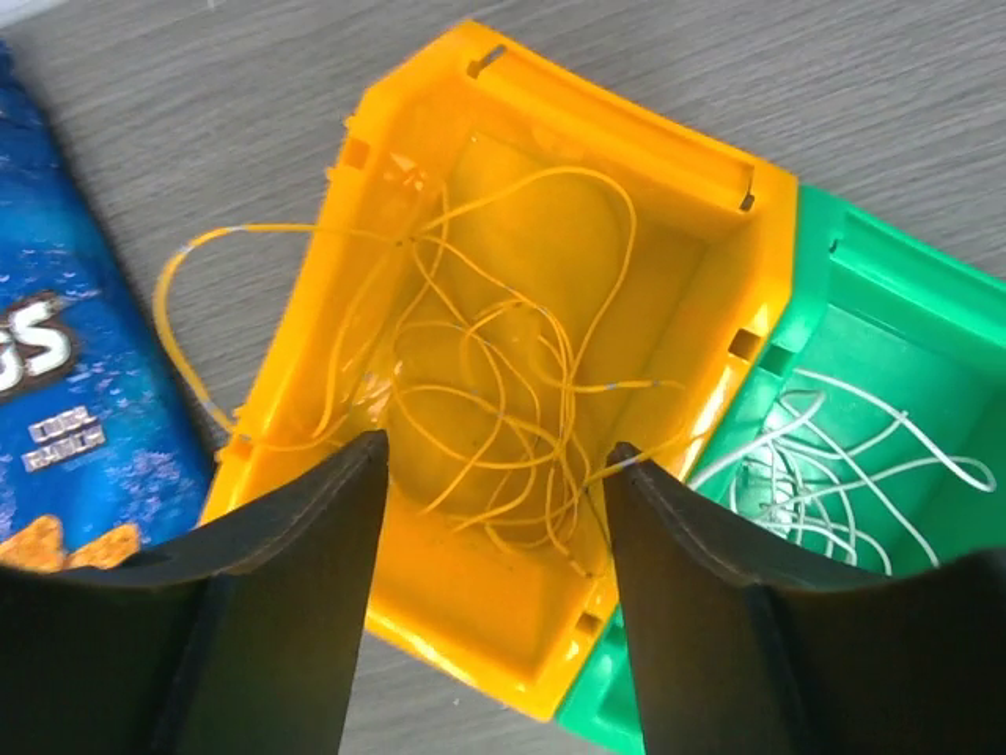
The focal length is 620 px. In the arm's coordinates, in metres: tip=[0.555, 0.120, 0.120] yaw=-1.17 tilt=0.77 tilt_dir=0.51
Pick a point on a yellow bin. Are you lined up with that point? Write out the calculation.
Yellow bin: pixel (613, 110)
Spot straight below the gripper: (523, 395)
Offset right in the image ≈ 0.030 m
Offset up in the image ≈ 0.095 m
Image right, in the arm's axes = (cos(yaw), sin(yaw)) = (cos(-1.17), sin(-1.17)) = (0.390, -0.921)
Image up, in the arm's axes = (-sin(yaw), cos(yaw)) = (0.921, 0.390)
Move = offset right · image right + offset up · image up = 0.030 · (0.390, -0.921) + 0.095 · (0.921, 0.390) = (0.099, 0.009) m
Goal = tip + move = (0.555, 0.120) + (0.099, 0.009) = (0.654, 0.129) m
Distance to move = √(0.099² + 0.009²) = 0.099 m
Lined up (within 0.02 m)? 0.099 ≥ 0.02, so no
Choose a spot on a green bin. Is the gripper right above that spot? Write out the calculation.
Green bin: pixel (881, 301)
Spot straight below the gripper: (523, 395)
Offset right in the image ≈ 0.119 m
Offset up in the image ≈ 0.038 m
Image right, in the arm's axes = (cos(yaw), sin(yaw)) = (cos(-1.17), sin(-1.17)) = (0.390, -0.921)
Image up, in the arm's axes = (-sin(yaw), cos(yaw)) = (0.921, 0.390)
Move = offset right · image right + offset up · image up = 0.119 · (0.390, -0.921) + 0.038 · (0.921, 0.390) = (0.081, -0.095) m
Goal = tip + move = (0.555, 0.120) + (0.081, -0.095) = (0.636, 0.025) m
Distance to move = √(0.081² + (-0.095)²) = 0.125 m
Lined up (within 0.02 m)? 0.125 ≥ 0.02, so no
